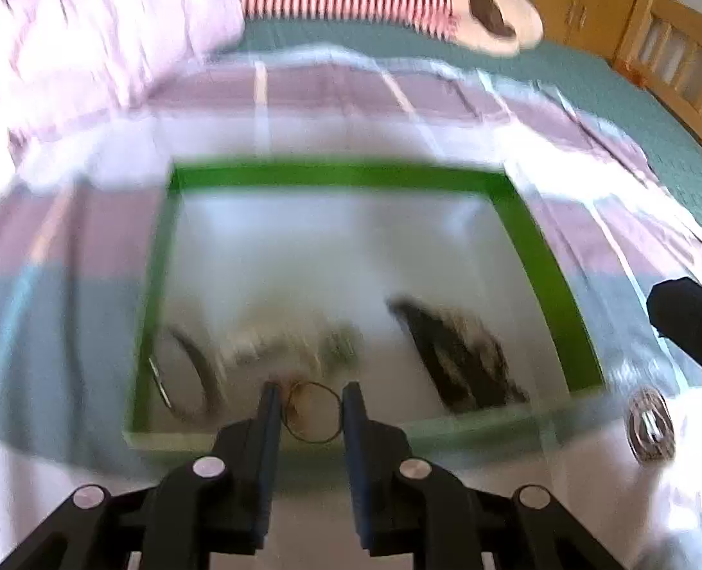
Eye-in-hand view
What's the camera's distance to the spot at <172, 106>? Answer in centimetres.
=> approximately 45.0 centimetres
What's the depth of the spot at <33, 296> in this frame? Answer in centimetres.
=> approximately 24.4 centimetres
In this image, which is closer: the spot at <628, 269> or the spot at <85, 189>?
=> the spot at <85, 189>
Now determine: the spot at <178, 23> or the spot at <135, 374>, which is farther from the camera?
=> the spot at <178, 23>
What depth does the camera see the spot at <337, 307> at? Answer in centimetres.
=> approximately 30.5 centimetres
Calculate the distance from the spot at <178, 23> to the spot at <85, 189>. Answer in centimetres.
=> approximately 31.4 centimetres
